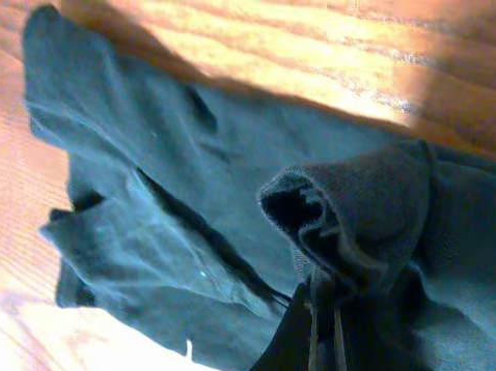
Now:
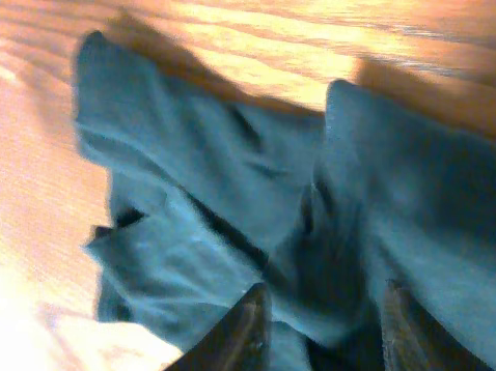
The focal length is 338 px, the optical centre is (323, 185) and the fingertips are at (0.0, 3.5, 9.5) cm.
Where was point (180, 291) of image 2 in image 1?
[140, 274]
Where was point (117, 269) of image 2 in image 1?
[76, 253]
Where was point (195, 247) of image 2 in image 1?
[154, 229]
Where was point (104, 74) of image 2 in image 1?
[54, 50]
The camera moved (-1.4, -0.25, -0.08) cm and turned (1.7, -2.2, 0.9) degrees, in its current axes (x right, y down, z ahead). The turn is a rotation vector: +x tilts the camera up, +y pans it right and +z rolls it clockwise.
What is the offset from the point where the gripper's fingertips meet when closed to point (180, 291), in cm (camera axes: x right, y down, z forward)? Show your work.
Same point in image 1: (140, 274)
Lens distortion: small
With the camera's turn undone = (140, 274) rotated by (-1.7, 2.2, -0.9) degrees = (156, 286)
Disparity in x = 156 − 180 = -24 px
Pixels from centre = 156 − 323 = -167 px
Depth = (focal length × move right − pixels from centre × move ahead) ÷ disparity = (338 × (-1.4) − (-167) × (-0.08)) ÷ (-24) = (-473.2 − 13.36) ÷ (-24) = -486.56 ÷ (-24) = 20.3 cm
Right of the camera ≈ -8.7 cm
Down from the camera ≈ 6.4 cm
From the fingertips = (right, down, depth) − fingertips = (-8.7, 6.4, 20.3) − (0.0, 3.5, 9.5) = (-8.7, 2.9, 10.8) cm
Between the fingers? no
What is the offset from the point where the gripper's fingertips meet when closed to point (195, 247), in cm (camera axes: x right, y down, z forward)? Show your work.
Same point in image 1: (154, 229)
Lens distortion: small
With the camera's turn undone = (154, 229) rotated by (-1.7, 2.2, -0.9) degrees = (170, 241)
Disparity in x = 170 − 195 = -25 px
Pixels from centre = 170 − 323 = -153 px
Depth = (focal length × move right − pixels from centre × move ahead) ÷ disparity = (338 × (-1.4) − (-153) × (-0.08)) ÷ (-25) = (-473.2 − 12.24) ÷ (-25) = -485.44 ÷ (-25) = 19.4 cm
Right of the camera = (x − centre x) × depth ÷ focal length = (195 − 323) × 19.4 ÷ 338 = -7.3 cm
Down from the camera = (y − centre y) × depth ÷ focal length = (247 − 185) × 19.4 ÷ 338 = 3.6 cm
From the fingertips = (right, down, depth) − fingertips = (-7.3, 3.6, 19.4) − (0.0, 3.5, 9.5) = (-7.3, 0.1, 9.9) cm
Between the fingers? no
